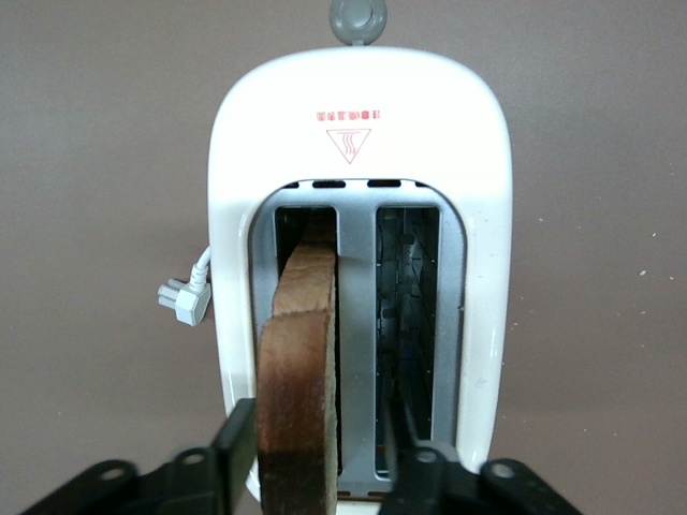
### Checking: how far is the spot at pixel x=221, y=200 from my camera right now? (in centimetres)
16.5 centimetres

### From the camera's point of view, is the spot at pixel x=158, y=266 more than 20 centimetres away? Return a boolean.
true

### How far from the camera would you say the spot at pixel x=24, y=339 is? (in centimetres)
37.1 centimetres

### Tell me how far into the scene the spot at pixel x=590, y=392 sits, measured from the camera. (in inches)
13.7 inches

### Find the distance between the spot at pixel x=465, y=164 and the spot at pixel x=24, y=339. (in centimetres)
41.3 centimetres

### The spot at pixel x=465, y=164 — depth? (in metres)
0.154 metres

